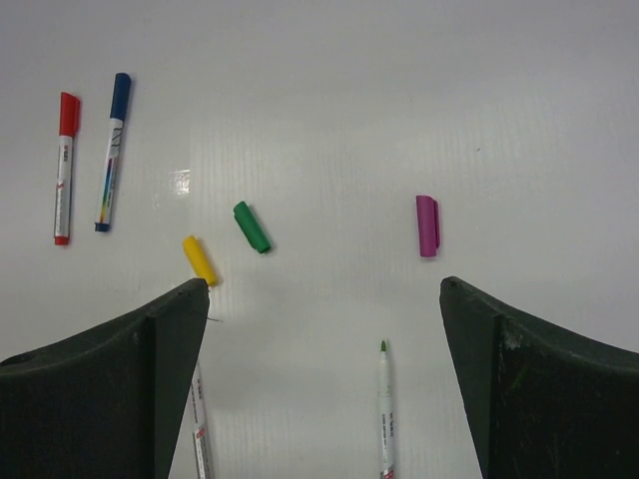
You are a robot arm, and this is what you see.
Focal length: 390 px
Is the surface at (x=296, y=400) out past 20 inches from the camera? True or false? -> False.
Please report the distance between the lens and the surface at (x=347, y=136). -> Around 29.4 centimeters.
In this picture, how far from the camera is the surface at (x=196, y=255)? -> Somewhere near 30.5 centimeters.
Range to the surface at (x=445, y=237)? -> It's 26.9 centimeters away.
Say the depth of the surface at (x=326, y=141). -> About 29.8 centimeters from the camera.
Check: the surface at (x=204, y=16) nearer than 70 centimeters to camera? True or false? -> True.
